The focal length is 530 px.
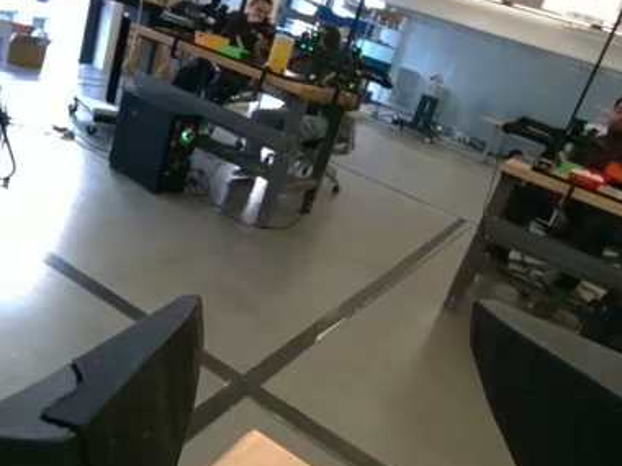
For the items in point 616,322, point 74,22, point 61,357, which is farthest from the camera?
point 74,22

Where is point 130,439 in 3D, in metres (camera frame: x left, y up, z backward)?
(0.024, -0.028, -0.070)

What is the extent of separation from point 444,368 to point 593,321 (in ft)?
2.731

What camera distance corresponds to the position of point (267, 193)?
2.565 metres

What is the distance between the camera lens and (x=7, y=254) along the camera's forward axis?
158.3cm

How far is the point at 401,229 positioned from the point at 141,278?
1.542 m

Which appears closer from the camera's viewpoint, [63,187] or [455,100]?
[63,187]

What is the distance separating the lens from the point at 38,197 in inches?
78.48

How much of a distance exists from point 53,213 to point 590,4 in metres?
3.934

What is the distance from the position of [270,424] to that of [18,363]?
0.617 m

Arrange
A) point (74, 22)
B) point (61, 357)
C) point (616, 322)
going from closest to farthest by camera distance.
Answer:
point (61, 357) → point (616, 322) → point (74, 22)

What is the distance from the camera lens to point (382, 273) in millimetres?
2273

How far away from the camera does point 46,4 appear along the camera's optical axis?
3.594m

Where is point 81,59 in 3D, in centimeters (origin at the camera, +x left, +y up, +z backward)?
(168.4, 126.8, -378.2)

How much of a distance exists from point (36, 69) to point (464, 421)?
12.159ft

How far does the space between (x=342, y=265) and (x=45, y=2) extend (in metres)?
2.969

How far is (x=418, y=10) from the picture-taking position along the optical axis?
4.165 metres

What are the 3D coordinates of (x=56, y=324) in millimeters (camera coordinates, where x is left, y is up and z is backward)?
(674, -243, -1373)

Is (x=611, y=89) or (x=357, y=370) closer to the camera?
(x=357, y=370)

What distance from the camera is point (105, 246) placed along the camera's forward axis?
1814 millimetres

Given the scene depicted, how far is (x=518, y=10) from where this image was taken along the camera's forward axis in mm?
3911

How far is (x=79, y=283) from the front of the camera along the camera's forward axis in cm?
156.2

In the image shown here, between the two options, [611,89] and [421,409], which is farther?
[611,89]
